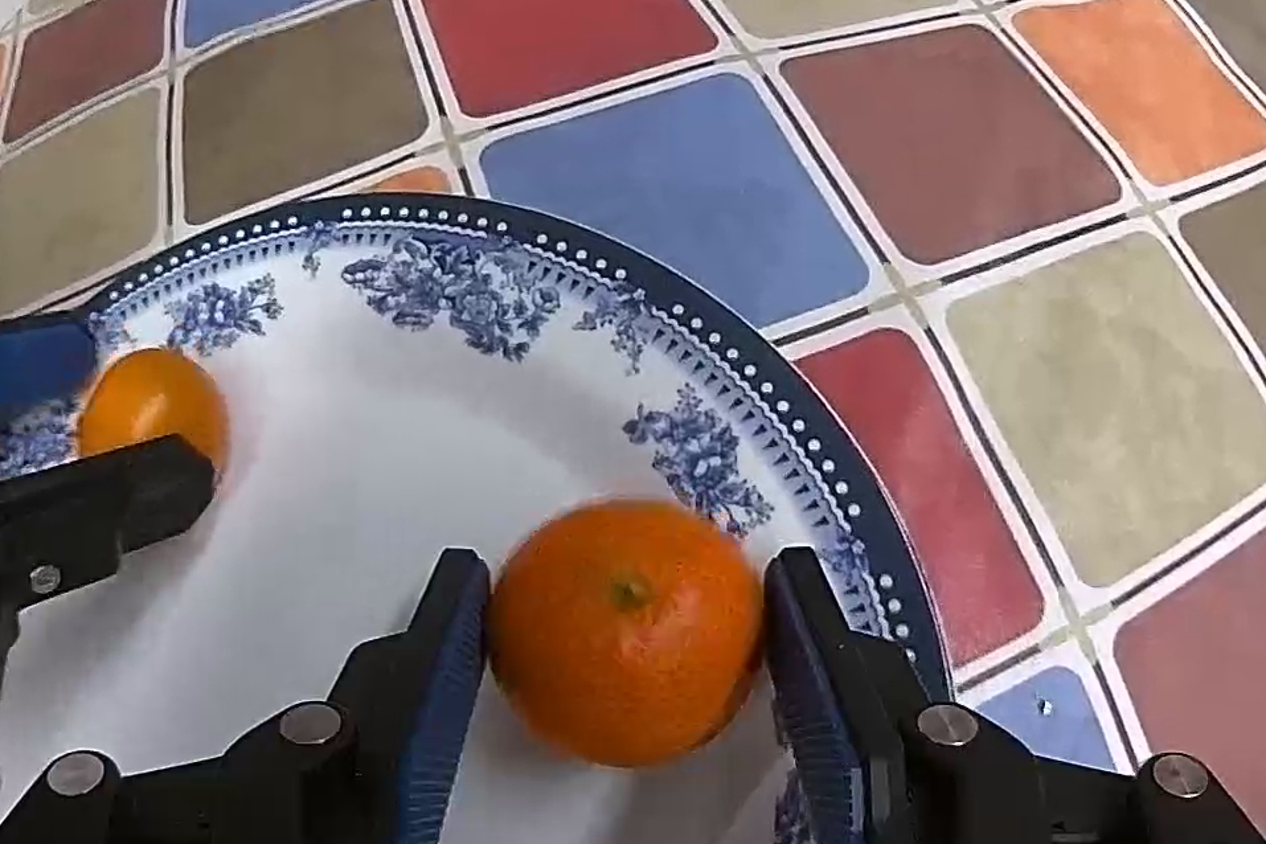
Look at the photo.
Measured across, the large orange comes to 38 mm.
